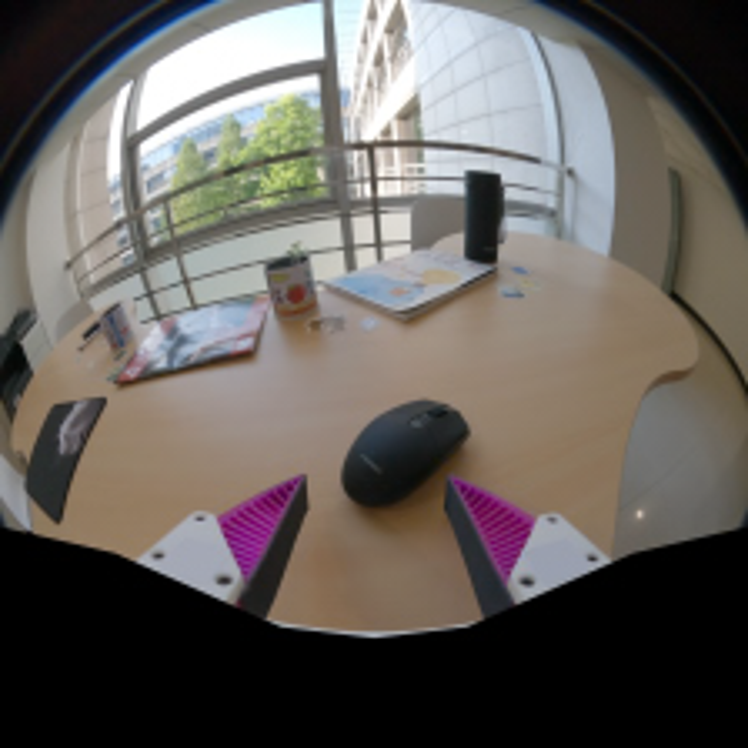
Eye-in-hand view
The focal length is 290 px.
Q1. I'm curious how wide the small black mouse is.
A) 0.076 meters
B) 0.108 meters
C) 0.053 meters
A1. C

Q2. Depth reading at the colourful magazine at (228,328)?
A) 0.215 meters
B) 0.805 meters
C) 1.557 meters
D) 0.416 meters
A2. D

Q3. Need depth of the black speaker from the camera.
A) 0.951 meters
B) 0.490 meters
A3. B

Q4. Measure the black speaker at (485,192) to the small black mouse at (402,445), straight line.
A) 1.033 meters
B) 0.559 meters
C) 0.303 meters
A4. B

